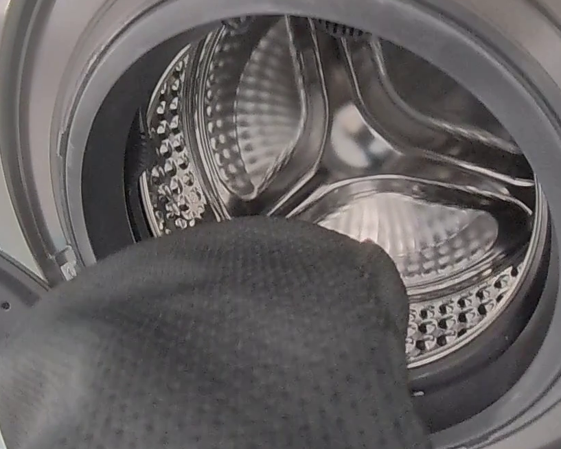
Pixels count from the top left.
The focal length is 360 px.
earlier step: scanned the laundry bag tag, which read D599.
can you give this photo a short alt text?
dark grey fabric in front of an open front-loading washer.

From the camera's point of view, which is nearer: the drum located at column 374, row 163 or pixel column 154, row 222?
pixel column 154, row 222

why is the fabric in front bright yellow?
it isn't, it's dark grey.

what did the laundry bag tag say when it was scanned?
the laundry bag tag read D599.

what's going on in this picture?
a dark grey, textured fabric item is in front of the open door of a washing machine with a shiny metal drum inside.

